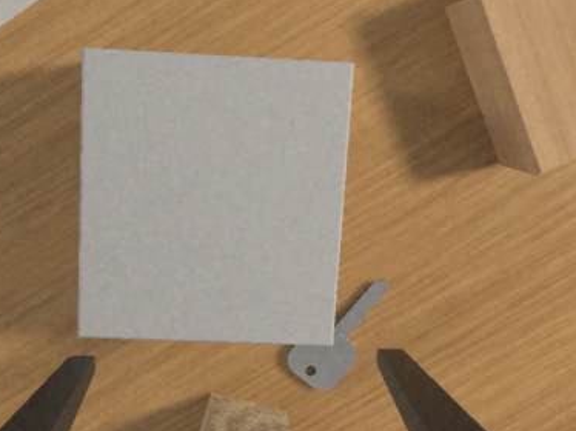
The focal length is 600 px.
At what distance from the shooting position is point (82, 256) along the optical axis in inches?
6.30

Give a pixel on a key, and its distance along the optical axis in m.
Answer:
(342,350), 0.226 m

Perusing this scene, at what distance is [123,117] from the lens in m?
0.153

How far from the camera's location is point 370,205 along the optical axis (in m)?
0.219

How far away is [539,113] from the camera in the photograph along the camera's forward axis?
189 millimetres

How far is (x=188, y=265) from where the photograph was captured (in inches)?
6.44

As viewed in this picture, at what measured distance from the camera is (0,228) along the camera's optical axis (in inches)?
8.15

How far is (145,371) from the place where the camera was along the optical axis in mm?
224

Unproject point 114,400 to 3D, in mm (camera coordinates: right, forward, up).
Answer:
(-65, 225, -68)

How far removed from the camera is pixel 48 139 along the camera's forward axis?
0.202 m

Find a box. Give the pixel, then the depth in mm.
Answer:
[211,197], 160 mm
